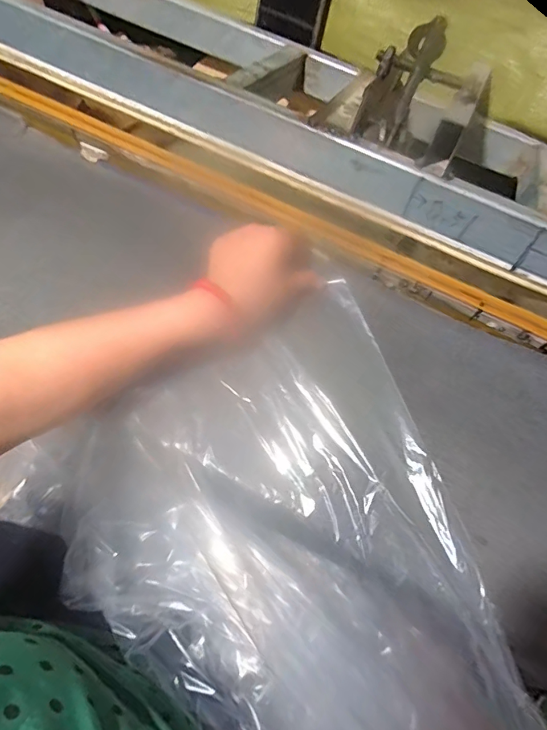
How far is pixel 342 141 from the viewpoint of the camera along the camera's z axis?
0.360 meters

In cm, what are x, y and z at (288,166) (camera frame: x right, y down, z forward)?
(1.3, -17.4, 39.3)

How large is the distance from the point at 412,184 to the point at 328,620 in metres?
0.404

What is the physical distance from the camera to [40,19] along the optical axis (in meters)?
0.400

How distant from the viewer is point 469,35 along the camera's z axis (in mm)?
457

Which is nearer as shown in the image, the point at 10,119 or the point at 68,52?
the point at 68,52

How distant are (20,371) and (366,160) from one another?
30.2cm

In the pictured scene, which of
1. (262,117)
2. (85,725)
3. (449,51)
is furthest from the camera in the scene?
(449,51)

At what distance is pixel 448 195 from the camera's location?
0.353 meters

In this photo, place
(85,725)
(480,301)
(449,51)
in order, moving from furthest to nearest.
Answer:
(449,51) > (480,301) > (85,725)

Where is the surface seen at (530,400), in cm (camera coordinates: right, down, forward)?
(24.1, 3.4, 42.4)

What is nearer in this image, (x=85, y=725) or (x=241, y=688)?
(x=85, y=725)

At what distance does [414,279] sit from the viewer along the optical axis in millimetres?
436

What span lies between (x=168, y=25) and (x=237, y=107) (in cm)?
25.6

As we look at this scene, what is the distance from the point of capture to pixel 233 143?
1.302 feet

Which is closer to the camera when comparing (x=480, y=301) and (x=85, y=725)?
(x=85, y=725)

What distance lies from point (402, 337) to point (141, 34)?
19.87 inches

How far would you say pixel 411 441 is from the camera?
393 millimetres

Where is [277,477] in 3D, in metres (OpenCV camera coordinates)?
(0.003, 0.093, 0.374)

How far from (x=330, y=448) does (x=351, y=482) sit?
33mm

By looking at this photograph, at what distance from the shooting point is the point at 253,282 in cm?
41.1

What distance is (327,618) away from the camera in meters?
0.439

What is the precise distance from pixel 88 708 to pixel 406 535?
242mm
